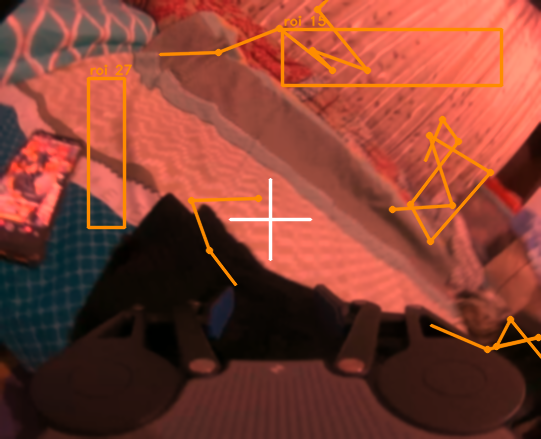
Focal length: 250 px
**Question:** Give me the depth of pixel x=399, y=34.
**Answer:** 94.0 centimeters

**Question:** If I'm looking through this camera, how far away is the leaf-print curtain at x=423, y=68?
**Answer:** 103.2 centimeters

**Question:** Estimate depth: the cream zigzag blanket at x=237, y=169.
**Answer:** 38.8 centimeters

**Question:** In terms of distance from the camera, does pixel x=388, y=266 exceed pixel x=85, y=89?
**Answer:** yep

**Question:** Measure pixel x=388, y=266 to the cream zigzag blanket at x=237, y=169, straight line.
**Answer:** 42.5 centimeters

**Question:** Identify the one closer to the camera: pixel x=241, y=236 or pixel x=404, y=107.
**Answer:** pixel x=241, y=236

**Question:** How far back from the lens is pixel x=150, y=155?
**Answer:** 26.6 centimeters

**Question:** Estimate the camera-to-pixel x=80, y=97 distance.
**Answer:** 24.1 centimeters

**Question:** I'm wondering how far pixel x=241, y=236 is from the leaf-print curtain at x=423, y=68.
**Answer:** 148.3 centimeters

